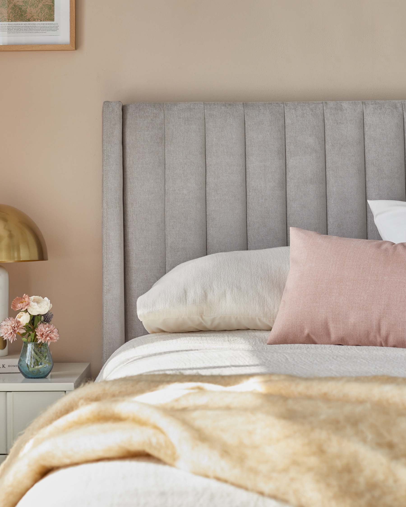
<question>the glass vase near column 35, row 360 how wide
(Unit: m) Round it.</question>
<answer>0.1 metres</answer>
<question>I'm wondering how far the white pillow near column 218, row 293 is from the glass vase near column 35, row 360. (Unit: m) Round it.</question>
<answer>0.6 metres</answer>
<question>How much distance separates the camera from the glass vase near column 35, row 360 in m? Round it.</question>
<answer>2.1 metres</answer>
